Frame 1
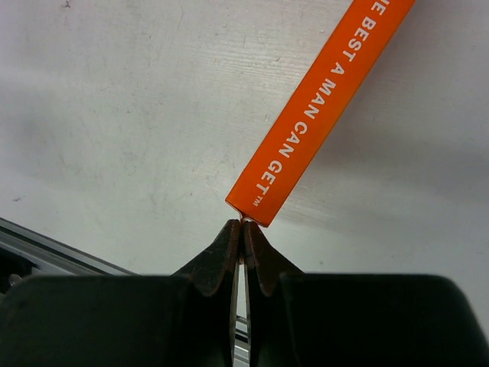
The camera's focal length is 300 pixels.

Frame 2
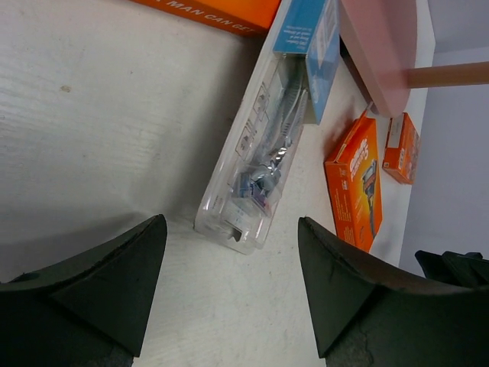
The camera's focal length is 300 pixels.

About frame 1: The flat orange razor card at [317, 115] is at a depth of 13.7cm.
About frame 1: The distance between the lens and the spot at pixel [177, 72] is 29.5cm.
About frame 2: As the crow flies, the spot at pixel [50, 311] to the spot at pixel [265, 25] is 18.0cm.
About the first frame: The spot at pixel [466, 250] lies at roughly 24.6cm from the camera.
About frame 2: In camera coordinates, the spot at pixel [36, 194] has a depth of 11.9cm.
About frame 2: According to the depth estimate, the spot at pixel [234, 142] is 17.0cm from the camera.
